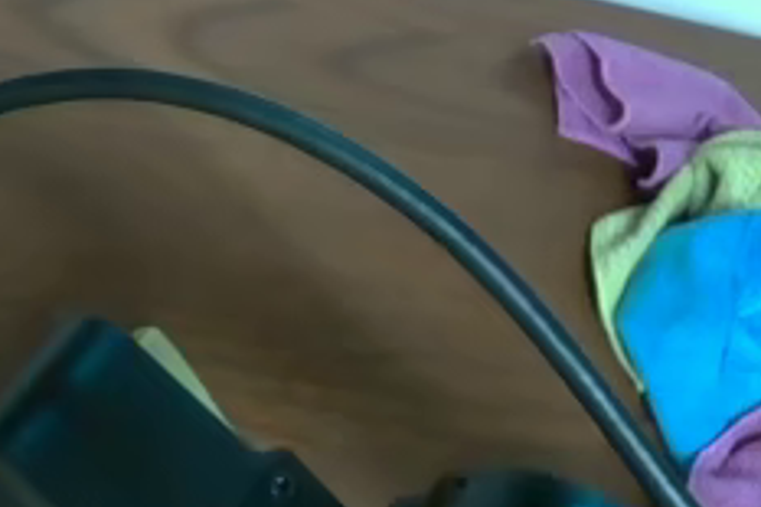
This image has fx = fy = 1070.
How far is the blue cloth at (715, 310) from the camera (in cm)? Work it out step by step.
Real size: about 12.0 cm
Opposite edges: (679, 227), (758, 406)
Size in the image = sqrt((758 - 679)^2 + (406 - 227)^2) = 196 px
Depth = focal length * real size / size in the image = 1070 * 12.0 / 196 = 65.5 cm
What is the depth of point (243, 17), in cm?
66.7
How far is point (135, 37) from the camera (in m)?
0.622
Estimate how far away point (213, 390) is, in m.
0.542
